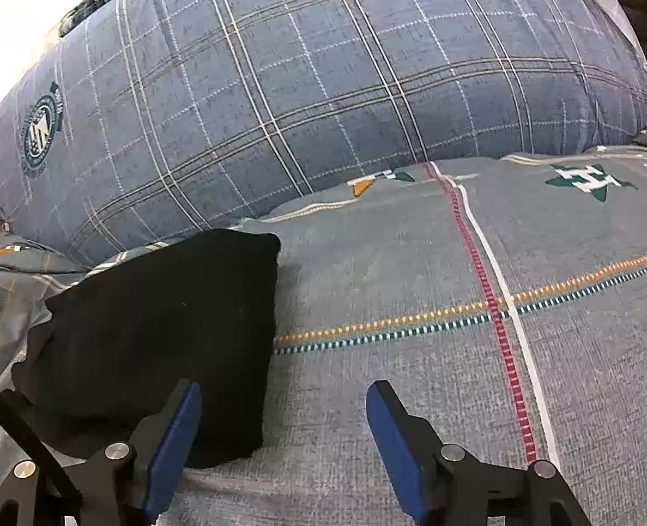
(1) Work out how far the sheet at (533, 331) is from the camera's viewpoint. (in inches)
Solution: 5.7 inches
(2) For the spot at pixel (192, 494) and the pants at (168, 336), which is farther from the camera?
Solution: the pants at (168, 336)
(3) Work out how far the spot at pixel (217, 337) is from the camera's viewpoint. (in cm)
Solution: 15.4 centimetres
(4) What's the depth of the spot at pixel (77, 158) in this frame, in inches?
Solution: 16.3 inches
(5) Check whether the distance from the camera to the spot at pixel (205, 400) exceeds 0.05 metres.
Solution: yes
